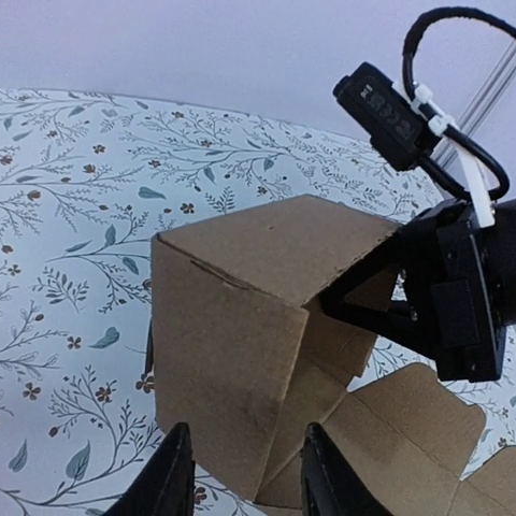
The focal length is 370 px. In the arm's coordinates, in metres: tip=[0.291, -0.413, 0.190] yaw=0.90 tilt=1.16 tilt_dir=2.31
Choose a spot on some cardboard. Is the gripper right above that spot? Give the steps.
Cardboard: at (254, 364)
Where the gripper would land: (163, 480)
Error right in the image ≈ 0.001 m
Error up in the image ≈ 0.024 m
Image right, in the arm's axes = (cos(yaw), sin(yaw)) = (cos(0.90), sin(0.90)) = (0.622, 0.783)
Image up, in the arm's axes = (-sin(yaw), cos(yaw)) = (-0.783, 0.622)
Move = error right * image right + error up * image up = 0.001 * (0.622, 0.783) + 0.024 * (-0.783, 0.622) = (-0.018, 0.016) m
New position = tip + move = (0.291, -0.413) + (-0.018, 0.016) = (0.273, -0.397) m
Distance to move = sqrt((-0.018)^2 + 0.016^2) = 0.024 m
Lined up (within 0.02 m)? 0.024 >= 0.02, so no
